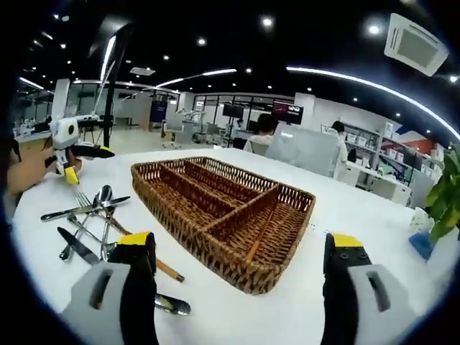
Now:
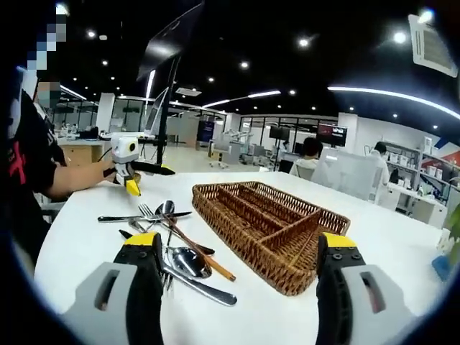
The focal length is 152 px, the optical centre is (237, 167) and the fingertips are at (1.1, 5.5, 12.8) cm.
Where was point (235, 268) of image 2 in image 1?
[181, 263]
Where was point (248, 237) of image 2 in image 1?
[189, 224]
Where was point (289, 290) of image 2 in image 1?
[255, 288]
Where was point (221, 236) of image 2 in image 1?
[162, 223]
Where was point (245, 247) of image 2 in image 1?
[189, 236]
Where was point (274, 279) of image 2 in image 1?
[233, 276]
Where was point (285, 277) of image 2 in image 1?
[246, 274]
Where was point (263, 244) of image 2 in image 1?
[210, 233]
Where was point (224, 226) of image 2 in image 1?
[163, 211]
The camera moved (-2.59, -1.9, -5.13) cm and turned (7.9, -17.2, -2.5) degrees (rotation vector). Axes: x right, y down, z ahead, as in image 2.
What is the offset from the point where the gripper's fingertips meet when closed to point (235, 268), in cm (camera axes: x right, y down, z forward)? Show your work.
In image 1: (181, 263)
Lens distortion: too large to triangulate
Estimated depth: about 20.1 cm
Right of the camera: about -0.4 cm
Down from the camera: about 16.0 cm
Offset = (right, down, depth) - fingertips = (-0.4, 16.0, 20.1) - (1.1, 5.5, 12.8) = (-1.5, 10.5, 7.3) cm
Would the fingertips close on that exact spot? no
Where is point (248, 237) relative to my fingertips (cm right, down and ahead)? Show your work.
In image 1: (189, 224)
Lens distortion: too large to triangulate
Estimated depth: about 21.1 cm
Right of the camera: about 1.6 cm
Down from the camera: about 10.7 cm
Offset = (right, down, depth) - fingertips = (1.6, 10.7, 21.1) - (1.1, 5.5, 12.8) = (0.5, 5.2, 8.3) cm
Would the fingertips close on that exact spot? no
